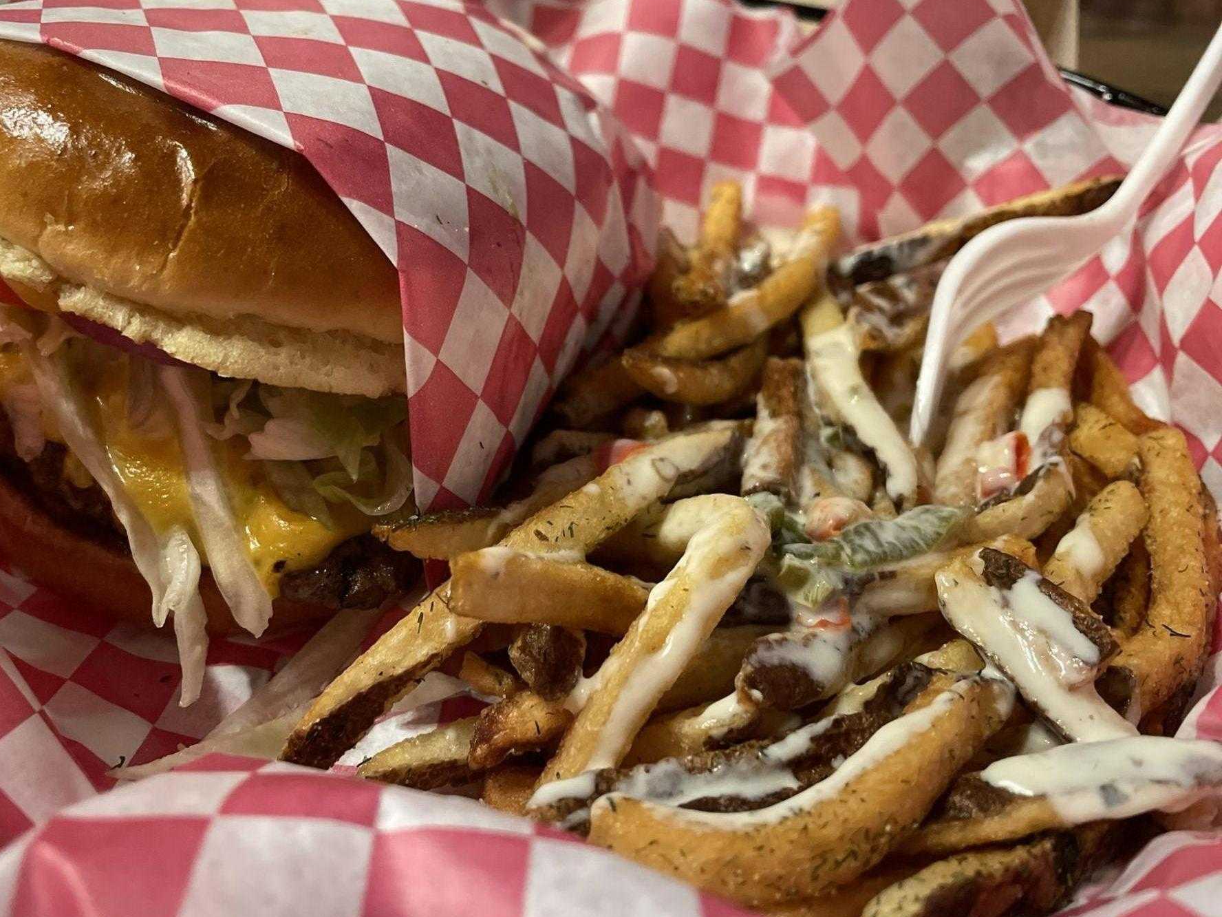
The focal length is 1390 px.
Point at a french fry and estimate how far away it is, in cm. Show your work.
Position in the image: (458, 630)
Edge pixels: (281, 754), (731, 428)
Span in the image = sqrt((731 - 281)^2 + (754 - 428)^2) = 556 px
Physical span: about 8.2 cm
Depth = focal length * physical span / span in the image = 1390 * 8.2 / 556 = 20.5 cm
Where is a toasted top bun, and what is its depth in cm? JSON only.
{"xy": [135, 318], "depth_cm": 21.8}
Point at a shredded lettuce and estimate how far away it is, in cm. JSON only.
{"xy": [143, 538], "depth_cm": 23.4}
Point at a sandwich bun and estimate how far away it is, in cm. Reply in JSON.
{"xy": [129, 212], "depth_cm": 21.3}
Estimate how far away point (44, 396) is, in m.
0.24
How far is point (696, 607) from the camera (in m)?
0.20
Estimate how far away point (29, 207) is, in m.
0.21
